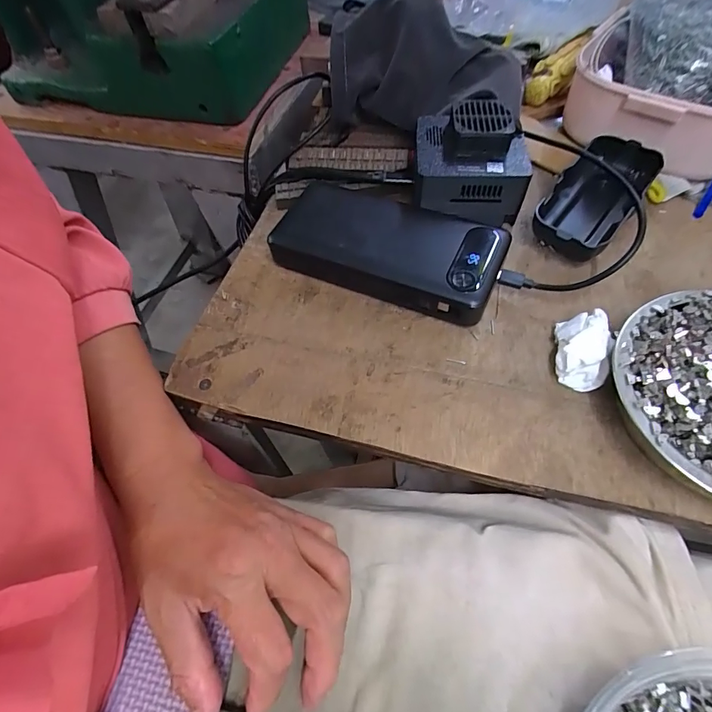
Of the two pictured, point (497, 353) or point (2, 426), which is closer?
point (2, 426)

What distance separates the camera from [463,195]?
0.292m

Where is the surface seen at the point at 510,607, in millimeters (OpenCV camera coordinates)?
(78, 127, 216)

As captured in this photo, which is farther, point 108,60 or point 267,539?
point 108,60

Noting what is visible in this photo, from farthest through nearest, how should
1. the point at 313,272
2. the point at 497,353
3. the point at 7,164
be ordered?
the point at 313,272 → the point at 497,353 → the point at 7,164

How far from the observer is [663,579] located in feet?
0.716

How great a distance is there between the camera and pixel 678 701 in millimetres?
174

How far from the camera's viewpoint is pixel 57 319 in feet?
0.621

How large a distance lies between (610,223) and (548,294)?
0.076 meters

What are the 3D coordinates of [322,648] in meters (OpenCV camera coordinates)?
(-0.014, 0.128, 0.186)

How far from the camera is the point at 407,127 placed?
34.8 centimetres

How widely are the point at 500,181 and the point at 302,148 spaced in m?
0.167

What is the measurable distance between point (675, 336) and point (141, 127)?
1.835 ft

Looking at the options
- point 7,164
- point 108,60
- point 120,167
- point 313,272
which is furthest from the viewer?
point 120,167

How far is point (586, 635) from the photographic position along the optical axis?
210mm

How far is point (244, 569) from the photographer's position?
0.605ft

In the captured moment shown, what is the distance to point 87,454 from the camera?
0.180m

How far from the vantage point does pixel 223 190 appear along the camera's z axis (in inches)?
20.41

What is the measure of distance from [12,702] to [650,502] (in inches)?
10.39

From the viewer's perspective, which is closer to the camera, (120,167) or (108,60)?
(108,60)

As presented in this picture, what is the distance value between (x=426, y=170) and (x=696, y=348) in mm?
186

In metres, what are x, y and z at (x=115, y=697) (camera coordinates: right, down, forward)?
(-0.117, 0.167, 0.208)

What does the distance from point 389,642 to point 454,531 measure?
66mm
